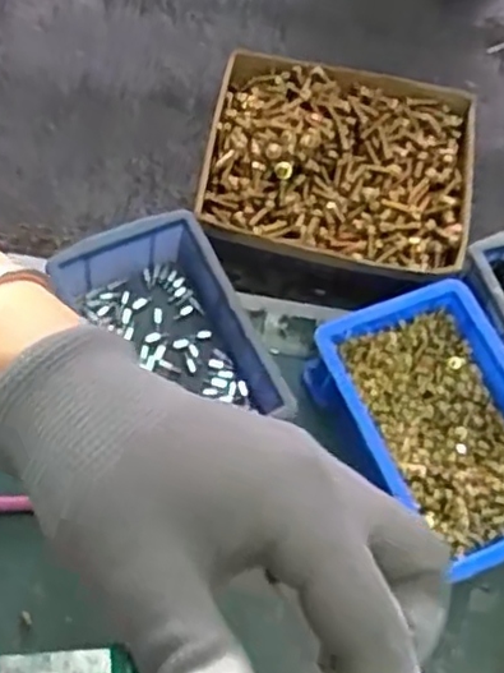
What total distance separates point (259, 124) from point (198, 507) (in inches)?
14.58

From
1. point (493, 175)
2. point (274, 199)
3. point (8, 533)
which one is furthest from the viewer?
point (493, 175)

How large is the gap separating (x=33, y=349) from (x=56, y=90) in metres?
0.400

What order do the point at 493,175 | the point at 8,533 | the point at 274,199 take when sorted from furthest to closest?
the point at 493,175
the point at 274,199
the point at 8,533

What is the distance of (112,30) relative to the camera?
603mm

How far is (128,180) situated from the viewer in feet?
1.830

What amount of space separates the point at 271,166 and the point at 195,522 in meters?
0.359

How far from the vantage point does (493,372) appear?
1.622 feet

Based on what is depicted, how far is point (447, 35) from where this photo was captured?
667 millimetres

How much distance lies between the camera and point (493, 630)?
0.473 metres

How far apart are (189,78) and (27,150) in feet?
0.435

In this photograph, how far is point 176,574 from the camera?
20.6 cm

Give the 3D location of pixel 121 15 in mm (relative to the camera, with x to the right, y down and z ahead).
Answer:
(-101, -246, 617)

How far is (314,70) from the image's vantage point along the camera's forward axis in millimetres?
563

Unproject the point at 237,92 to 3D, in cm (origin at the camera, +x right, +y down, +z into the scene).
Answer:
(-1.1, -16.7, 56.1)

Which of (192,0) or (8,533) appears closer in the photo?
(8,533)

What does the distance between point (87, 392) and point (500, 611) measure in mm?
336

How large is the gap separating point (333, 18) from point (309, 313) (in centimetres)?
26.2

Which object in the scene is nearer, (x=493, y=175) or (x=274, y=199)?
(x=274, y=199)

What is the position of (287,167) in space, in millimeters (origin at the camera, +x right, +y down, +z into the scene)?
(21, -109, 534)

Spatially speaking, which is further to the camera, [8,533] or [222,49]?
[222,49]

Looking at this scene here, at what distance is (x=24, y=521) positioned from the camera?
1.471ft

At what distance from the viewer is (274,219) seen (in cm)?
52.2
